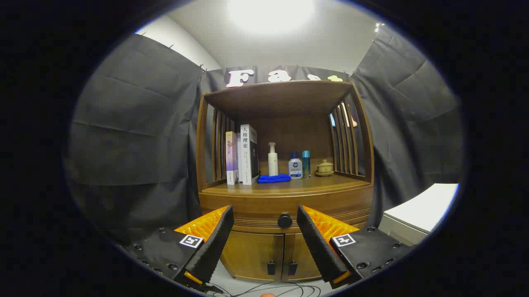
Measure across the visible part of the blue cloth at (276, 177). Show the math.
Real size ≈ 12.8 cm
Edge pixels: (258, 179), (290, 177)
Apparent size = √((290 − 258)² + (179 − 177)²) = 32 px
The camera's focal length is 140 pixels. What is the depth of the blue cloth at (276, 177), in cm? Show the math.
Depth = focal length × real size / apparent size = 140 × 12.8 / 32 = 56.0 cm
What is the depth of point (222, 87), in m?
1.085
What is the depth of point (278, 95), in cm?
46.9
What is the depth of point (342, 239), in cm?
6.1
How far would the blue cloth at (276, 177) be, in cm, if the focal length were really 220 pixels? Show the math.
Depth = focal length × real size / apparent size = 220 × 12.8 / 32 = 88.0 cm
